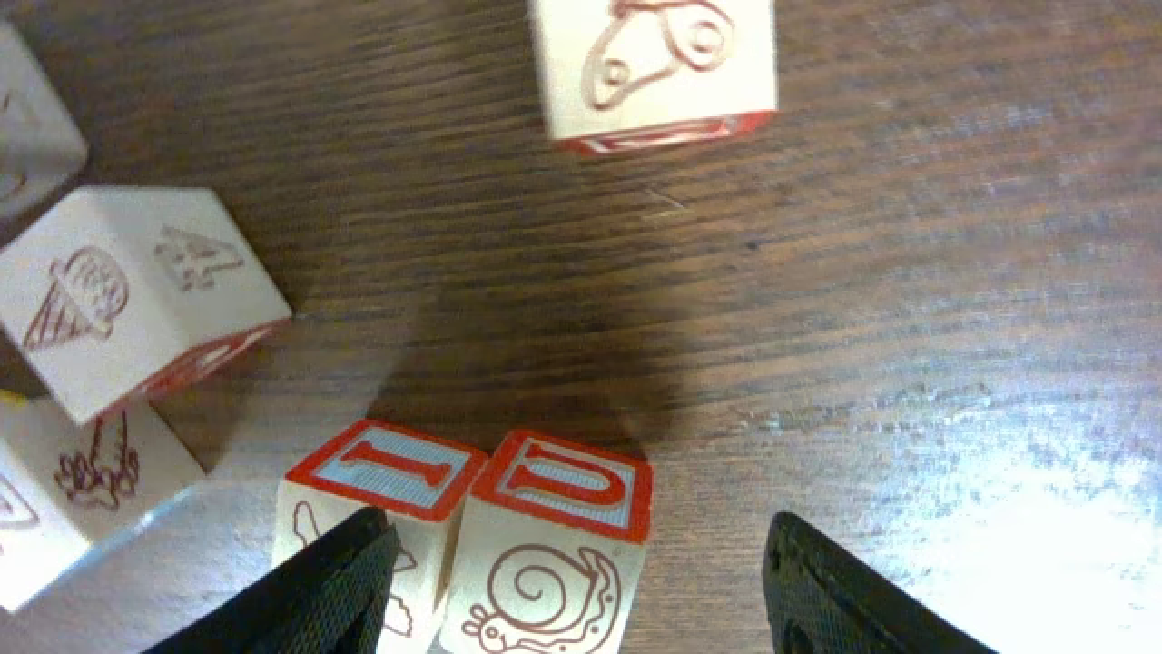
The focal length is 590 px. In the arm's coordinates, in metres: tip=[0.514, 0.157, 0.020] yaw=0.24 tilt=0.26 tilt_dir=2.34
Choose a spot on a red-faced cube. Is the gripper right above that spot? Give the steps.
Red-faced cube: at (554, 529)
Going straight down, the gripper lands at: (574, 541)
Error right in the image ≈ -0.002 m
Error up in the image ≈ 0.004 m
Image right, in the arm's axes = (cos(yaw), sin(yaw)) = (cos(0.24), sin(0.24)) = (0.971, 0.238)
Image up, in the arm's axes = (-sin(yaw), cos(yaw)) = (-0.238, 0.971)
Move = error right * image right + error up * image up = -0.002 * (0.971, 0.238) + 0.004 * (-0.238, 0.971) = (-0.003, 0.003) m
Goal = tip + move = (0.514, 0.157) + (-0.003, 0.003) = (0.511, 0.160) m
Distance to move = sqrt((-0.003)^2 + 0.003^2) = 0.004 m
Lined up (within 0.02 m)? 0.004 < 0.02, so yes
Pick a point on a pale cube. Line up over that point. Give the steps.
Pale cube: at (138, 293)
Going straight down, the gripper lands at: (574, 541)
Error right in the image ≈ -0.071 m
Error up in the image ≈ 0.039 m
Image right, in the arm's axes = (cos(yaw), sin(yaw)) = (cos(0.24), sin(0.24)) = (0.971, 0.238)
Image up, in the arm's axes = (-sin(yaw), cos(yaw)) = (-0.238, 0.971)
Move = error right * image right + error up * image up = -0.071 * (0.971, 0.238) + 0.039 * (-0.238, 0.971) = (-0.078, 0.021) m
Goal = tip + move = (0.514, 0.157) + (-0.078, 0.021) = (0.436, 0.178) m
Distance to move = sqrt((-0.078)^2 + 0.021^2) = 0.081 m
Lined up before moving (within 0.02 m)? 0.081 >= 0.02, so no
